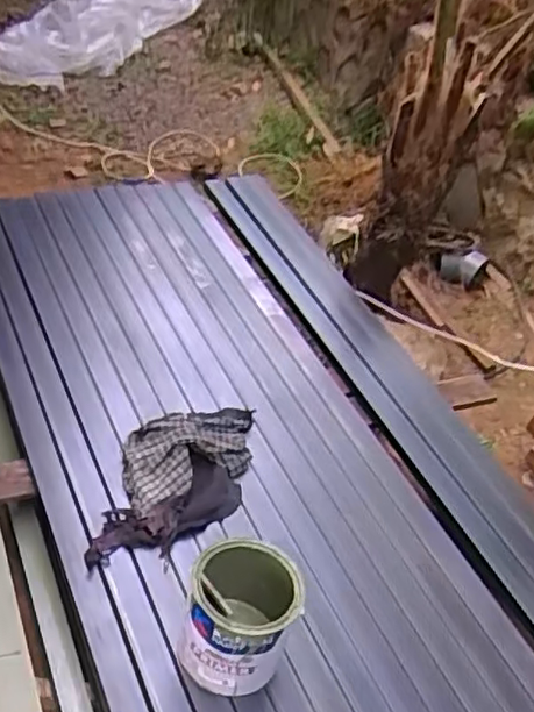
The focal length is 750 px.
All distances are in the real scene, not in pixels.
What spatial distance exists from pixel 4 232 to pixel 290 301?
0.91 m

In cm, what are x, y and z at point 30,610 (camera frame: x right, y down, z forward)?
(-43.2, 46.2, 127.8)

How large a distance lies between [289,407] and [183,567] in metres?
0.48

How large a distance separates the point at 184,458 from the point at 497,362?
1.25 meters

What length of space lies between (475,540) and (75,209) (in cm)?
130.3

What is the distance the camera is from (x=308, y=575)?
1.27 metres

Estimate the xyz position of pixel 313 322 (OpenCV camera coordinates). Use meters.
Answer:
(0.133, -0.091, 2.336)

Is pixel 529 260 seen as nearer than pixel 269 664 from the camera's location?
No

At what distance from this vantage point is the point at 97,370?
1.58 meters

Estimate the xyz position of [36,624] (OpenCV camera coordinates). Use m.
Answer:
(-0.414, 0.481, 1.256)

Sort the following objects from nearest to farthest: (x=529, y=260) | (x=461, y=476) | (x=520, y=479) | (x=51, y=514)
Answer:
(x=51, y=514), (x=461, y=476), (x=520, y=479), (x=529, y=260)

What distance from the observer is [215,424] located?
1.55 m

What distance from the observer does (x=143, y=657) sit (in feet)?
3.63

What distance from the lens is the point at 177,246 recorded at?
208.8cm

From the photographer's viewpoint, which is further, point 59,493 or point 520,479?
point 520,479

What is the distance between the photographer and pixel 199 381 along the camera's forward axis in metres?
1.63

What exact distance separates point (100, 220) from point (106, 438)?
764 millimetres

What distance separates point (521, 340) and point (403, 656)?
1472mm

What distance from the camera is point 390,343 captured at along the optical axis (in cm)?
224.0

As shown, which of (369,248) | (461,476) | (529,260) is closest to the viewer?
(461,476)

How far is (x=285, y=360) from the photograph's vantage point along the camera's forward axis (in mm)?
1806

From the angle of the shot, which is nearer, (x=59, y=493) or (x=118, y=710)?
(x=118, y=710)

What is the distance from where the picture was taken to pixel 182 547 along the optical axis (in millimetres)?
1321
